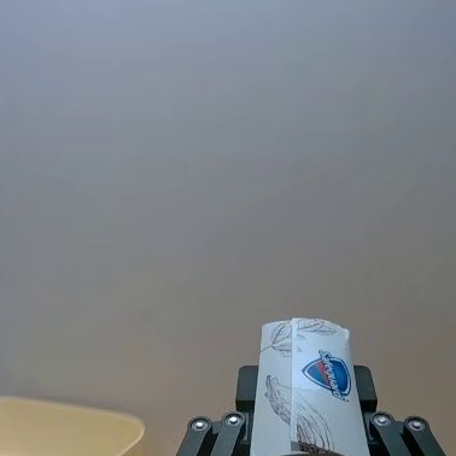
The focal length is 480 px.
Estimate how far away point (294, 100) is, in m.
0.403
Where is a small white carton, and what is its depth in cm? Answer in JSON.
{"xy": [307, 427], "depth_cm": 13.9}
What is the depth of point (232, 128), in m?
0.424
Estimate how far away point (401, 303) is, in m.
0.398
